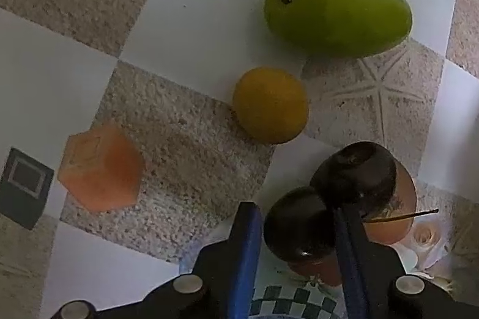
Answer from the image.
The estimated width of the small yellow fruit at [268, 96] is 25 millimetres.
The depth of the dark round fruit at [299, 231] is 122 millimetres.
From the lens, the small yellow fruit at [268, 96] is about 121 millimetres away.
